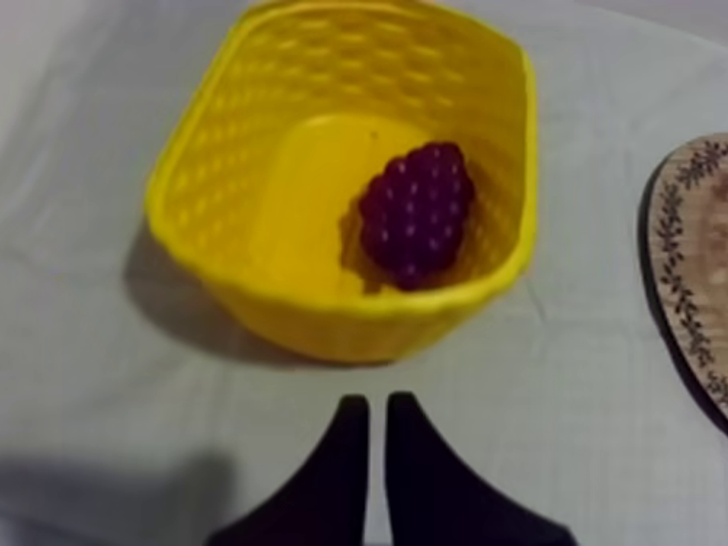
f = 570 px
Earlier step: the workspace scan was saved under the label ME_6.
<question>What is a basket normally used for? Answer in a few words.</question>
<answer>Holding or carrying things</answer>
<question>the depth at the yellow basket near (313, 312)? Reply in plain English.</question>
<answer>The camera is separated from the yellow basket near (313, 312) by 238 mm.</answer>
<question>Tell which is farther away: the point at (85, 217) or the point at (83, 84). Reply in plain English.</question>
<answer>Of the pair the point at (85, 217) and the point at (83, 84), the one farther out is the point at (83, 84).</answer>
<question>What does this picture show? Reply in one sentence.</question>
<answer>A yellow basket holding a purple bunch of grapes sits on a pale surface, with a patterned round wooden-looking item at the right and dark gripper fingers at the bottom.</answer>
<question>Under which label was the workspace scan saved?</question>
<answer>The workspace scan was saved under the label ME_6.</answer>
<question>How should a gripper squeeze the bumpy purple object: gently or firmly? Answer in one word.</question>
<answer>Gently</answer>
